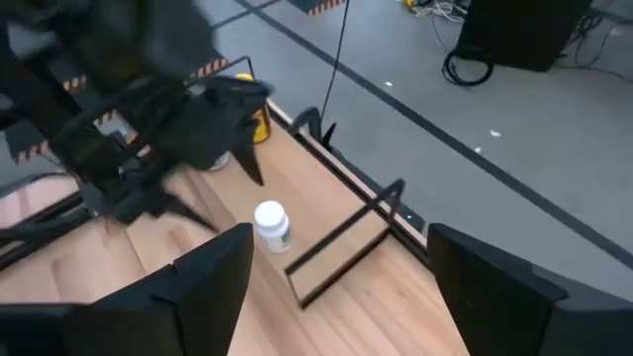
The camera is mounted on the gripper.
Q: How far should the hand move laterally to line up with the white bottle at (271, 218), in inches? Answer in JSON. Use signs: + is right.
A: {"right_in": -2.9}
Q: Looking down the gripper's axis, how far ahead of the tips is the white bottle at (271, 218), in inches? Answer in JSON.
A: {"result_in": 12.8}
